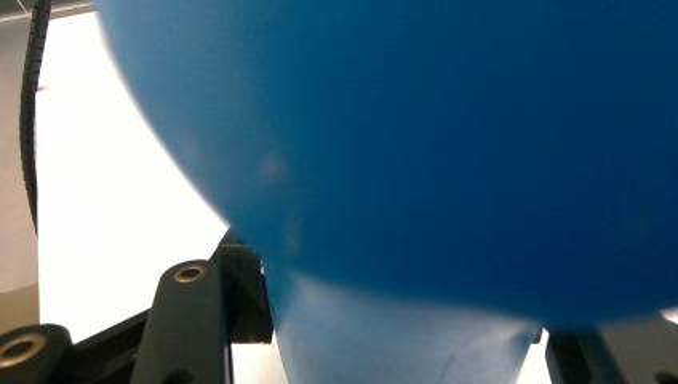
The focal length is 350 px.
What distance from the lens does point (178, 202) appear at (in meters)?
0.219

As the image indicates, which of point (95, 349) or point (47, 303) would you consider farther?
point (47, 303)

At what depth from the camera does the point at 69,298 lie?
17.3 centimetres

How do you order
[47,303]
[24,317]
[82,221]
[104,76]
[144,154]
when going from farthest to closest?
[104,76], [24,317], [144,154], [82,221], [47,303]

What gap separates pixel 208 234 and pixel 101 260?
58 millimetres

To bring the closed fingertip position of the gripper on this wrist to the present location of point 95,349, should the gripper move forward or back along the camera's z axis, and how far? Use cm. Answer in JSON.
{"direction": "back", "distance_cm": 4.8}

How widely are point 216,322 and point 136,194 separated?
0.200 metres

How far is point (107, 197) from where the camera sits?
0.224 meters

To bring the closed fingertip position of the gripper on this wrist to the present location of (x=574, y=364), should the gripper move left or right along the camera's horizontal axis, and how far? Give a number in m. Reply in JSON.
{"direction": "right", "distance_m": 0.030}

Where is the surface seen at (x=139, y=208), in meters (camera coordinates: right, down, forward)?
(-0.124, 0.011, 0.216)

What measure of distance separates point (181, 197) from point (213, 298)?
0.174 metres

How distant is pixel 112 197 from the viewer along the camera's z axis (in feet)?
0.735

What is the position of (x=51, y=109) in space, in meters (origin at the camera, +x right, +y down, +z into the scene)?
(-0.259, -0.074, 0.312)

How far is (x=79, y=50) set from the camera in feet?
1.358

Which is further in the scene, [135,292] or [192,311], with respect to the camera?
[135,292]

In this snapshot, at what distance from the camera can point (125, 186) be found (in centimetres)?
23.2

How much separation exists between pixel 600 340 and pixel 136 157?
28.1 centimetres

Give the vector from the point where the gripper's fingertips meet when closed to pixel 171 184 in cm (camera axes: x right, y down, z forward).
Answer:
(-12.0, -1.1, 11.9)

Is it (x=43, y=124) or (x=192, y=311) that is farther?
(x=43, y=124)

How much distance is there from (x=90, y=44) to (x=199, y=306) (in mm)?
507

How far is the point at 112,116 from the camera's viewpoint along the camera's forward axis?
0.982ft

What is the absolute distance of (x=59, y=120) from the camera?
297mm

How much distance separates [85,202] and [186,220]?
0.241ft

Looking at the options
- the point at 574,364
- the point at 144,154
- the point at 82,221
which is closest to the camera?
the point at 574,364

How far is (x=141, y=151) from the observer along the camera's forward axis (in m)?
0.261

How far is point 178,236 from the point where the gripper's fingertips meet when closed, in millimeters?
135

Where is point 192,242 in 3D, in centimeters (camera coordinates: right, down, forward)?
(-8.2, 2.9, 19.6)
